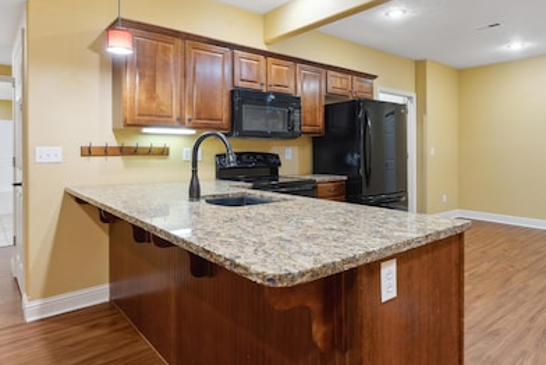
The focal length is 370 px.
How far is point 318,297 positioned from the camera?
102 centimetres

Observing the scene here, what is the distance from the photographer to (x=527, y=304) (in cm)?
278

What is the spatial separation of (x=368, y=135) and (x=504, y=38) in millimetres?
2317

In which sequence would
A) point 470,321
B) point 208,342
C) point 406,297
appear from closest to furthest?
point 406,297, point 208,342, point 470,321

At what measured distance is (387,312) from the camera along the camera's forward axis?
1.09 m

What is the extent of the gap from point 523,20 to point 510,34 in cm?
50

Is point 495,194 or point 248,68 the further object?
point 495,194

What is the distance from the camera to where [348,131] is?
12.7ft

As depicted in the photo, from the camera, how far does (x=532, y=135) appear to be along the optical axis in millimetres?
5194

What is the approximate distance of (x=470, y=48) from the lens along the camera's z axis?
471 centimetres

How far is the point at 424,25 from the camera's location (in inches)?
154

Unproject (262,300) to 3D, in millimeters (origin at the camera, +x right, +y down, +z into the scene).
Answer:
(-32, 407, 1358)

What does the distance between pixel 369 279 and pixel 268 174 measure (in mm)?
2681

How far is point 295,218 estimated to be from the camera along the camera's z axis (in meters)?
1.49

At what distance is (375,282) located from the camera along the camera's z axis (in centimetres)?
104

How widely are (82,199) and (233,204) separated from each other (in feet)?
3.46

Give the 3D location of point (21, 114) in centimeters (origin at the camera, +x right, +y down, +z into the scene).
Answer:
(-192, -53, 291)

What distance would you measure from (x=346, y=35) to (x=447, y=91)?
2547 mm

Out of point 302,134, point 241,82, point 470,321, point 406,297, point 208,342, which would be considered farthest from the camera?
point 302,134

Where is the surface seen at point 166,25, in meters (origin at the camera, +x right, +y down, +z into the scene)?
(-0.90, -1.34, 3.07)

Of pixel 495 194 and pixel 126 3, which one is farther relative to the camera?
pixel 495 194

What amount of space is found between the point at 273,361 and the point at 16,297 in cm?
275

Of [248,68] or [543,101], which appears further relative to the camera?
[543,101]
